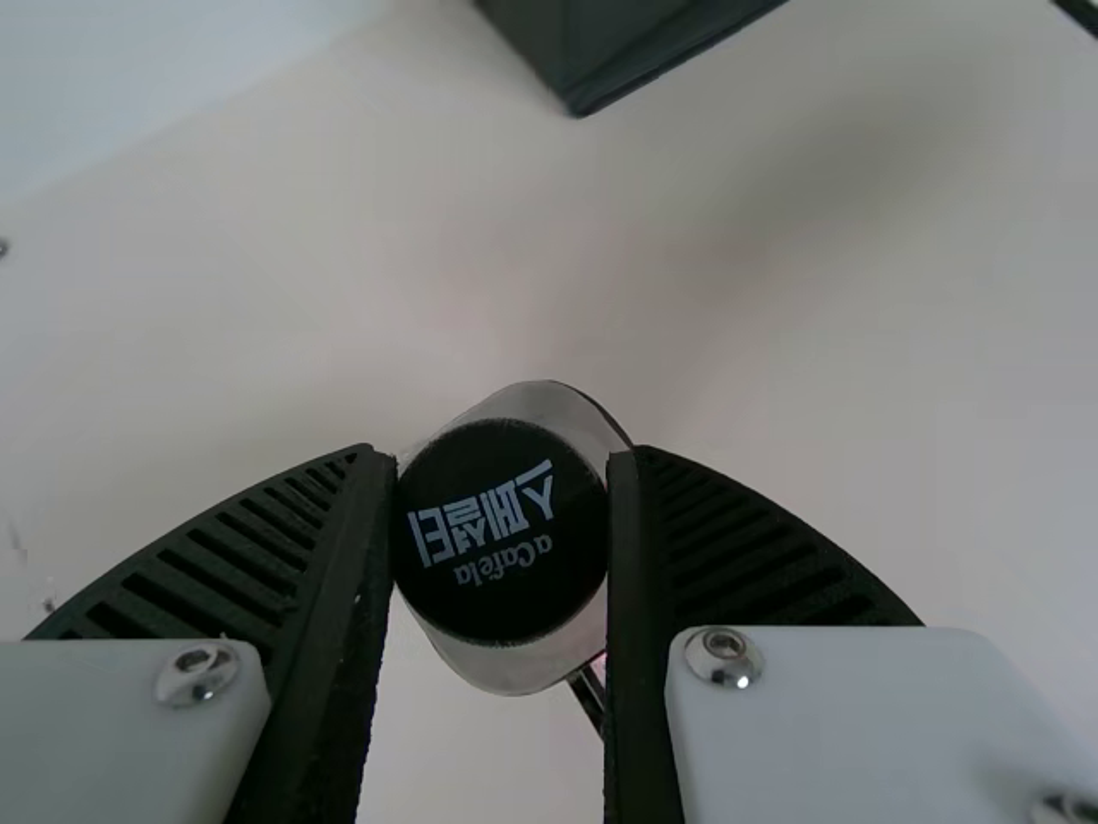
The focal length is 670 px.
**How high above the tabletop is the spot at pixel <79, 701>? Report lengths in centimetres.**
25.0 centimeters.

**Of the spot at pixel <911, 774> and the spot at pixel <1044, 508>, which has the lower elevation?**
The spot at pixel <1044, 508>.

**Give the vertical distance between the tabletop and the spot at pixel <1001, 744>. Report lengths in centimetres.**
24.8 centimeters.

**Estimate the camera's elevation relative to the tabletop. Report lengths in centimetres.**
31.6 centimeters.

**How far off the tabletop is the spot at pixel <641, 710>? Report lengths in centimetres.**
23.8 centimeters.

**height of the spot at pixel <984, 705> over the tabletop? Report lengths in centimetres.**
24.5 centimeters.

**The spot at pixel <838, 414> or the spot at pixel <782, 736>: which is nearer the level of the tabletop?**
The spot at pixel <838, 414>.

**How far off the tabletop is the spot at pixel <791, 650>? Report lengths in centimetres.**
24.1 centimeters.

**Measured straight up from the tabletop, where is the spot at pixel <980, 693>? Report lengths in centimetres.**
24.4 centimeters.

